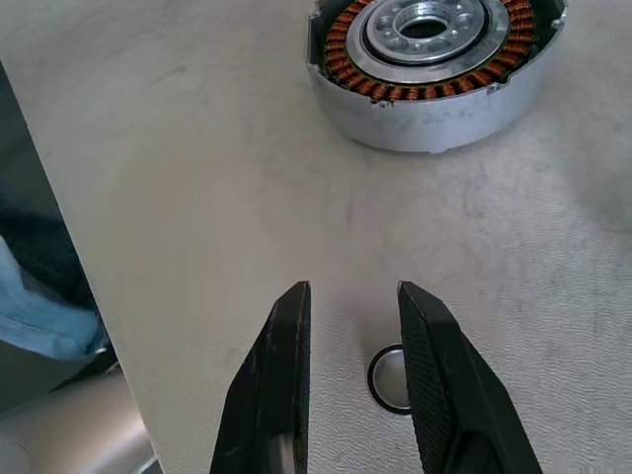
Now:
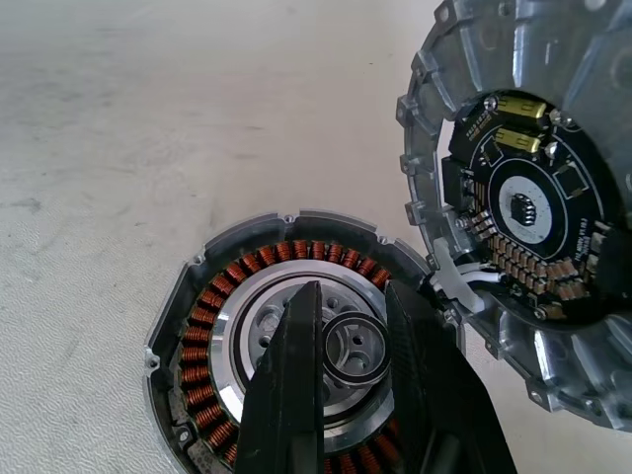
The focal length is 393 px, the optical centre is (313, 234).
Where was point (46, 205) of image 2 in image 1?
[188, 66]
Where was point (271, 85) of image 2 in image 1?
out of view
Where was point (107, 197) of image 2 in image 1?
[227, 46]
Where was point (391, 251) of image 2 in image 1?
out of view
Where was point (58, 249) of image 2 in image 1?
[212, 83]
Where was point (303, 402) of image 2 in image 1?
on the gripper
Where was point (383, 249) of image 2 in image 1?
out of view
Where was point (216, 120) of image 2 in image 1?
out of view
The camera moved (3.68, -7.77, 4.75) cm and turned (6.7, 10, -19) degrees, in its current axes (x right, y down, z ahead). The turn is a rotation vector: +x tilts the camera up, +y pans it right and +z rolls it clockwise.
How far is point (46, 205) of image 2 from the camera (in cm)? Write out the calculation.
Same point in image 1: (188, 66)
Lens distortion: small
With the camera's turn undone = (188, 66) rotated by (-6.7, -10, 19) degrees = (174, 67)
Shift in y = 67 - 205 = -138 px
Pixels from centre = 67 - 234 = -167 px
Depth = (focal length · move down - pixels from centre · move ahead) / shift = (393 · (-7.77) - (-167) · 4.75) / (-138) = (-3053.61 - (-793.25)) / (-138) = -2260.36 / (-138) = 16.4 cm
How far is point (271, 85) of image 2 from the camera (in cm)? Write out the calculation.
Same point in image 1: out of view, so can't triangulate
Depth by eye ≈ 22.7 cm
